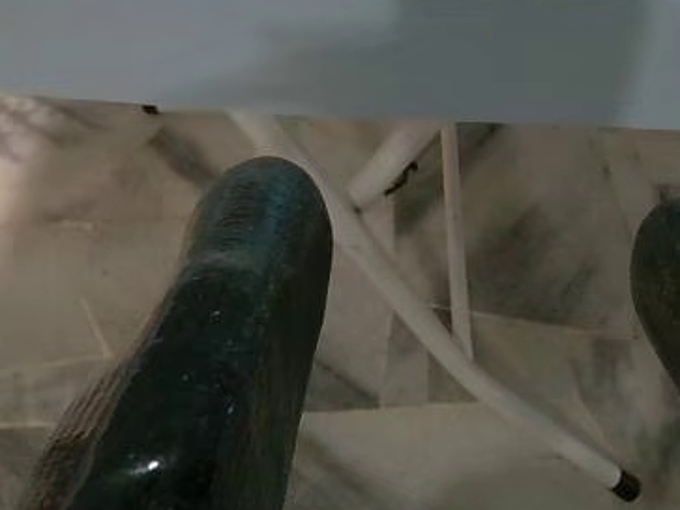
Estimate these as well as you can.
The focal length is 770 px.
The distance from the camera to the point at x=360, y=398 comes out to 0.885 m.
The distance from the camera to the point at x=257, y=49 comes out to 0.157 m.
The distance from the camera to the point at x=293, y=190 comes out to 0.096 m.
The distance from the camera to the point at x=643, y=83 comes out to 0.157 m.
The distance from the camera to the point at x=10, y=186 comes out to 1.036 m.
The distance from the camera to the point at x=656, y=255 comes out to 0.098 m.
